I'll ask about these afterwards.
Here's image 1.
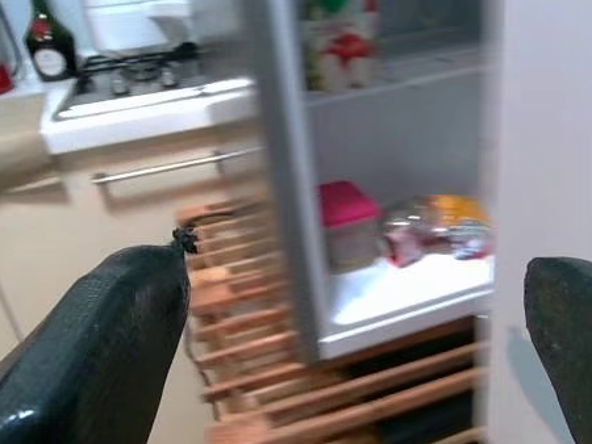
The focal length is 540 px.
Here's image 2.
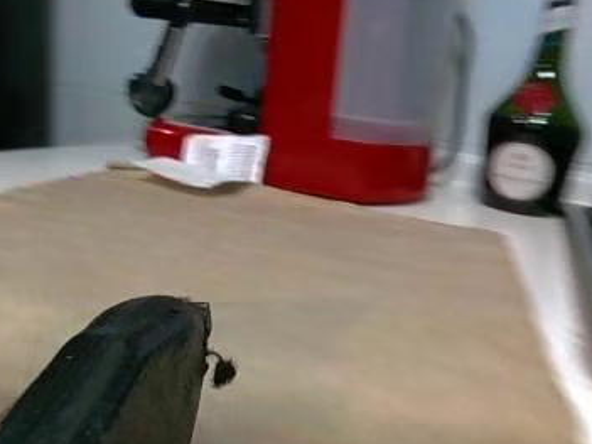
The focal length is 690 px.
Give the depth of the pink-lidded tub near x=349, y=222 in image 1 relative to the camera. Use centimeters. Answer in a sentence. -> The camera is separated from the pink-lidded tub near x=349, y=222 in image 1 by 53.4 cm.
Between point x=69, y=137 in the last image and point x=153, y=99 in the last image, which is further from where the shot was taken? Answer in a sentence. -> Of point x=153, y=99 in the last image and point x=69, y=137 in the last image, the one sitting further away is point x=69, y=137 in the last image.
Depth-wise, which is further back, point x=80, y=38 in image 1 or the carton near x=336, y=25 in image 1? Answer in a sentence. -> From the camera's viewpoint, the farther of point x=80, y=38 in image 1 and the carton near x=336, y=25 in image 1 is point x=80, y=38 in image 1.
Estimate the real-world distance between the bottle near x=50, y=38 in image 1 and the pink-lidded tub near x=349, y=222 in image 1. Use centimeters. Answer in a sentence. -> The bottle near x=50, y=38 in image 1 and the pink-lidded tub near x=349, y=222 in image 1 sit about 84.5 cm from each other.
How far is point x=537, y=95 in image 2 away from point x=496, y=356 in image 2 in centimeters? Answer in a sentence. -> Point x=537, y=95 in image 2 and point x=496, y=356 in image 2 are 41.4 cm apart.
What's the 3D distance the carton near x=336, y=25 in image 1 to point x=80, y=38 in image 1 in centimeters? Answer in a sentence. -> The real-world distance between the carton near x=336, y=25 in image 1 and point x=80, y=38 in image 1 is approximately 87.0 cm.
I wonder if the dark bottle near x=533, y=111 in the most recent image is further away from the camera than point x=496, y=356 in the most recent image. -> Yes
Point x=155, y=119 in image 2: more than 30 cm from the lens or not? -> Yes
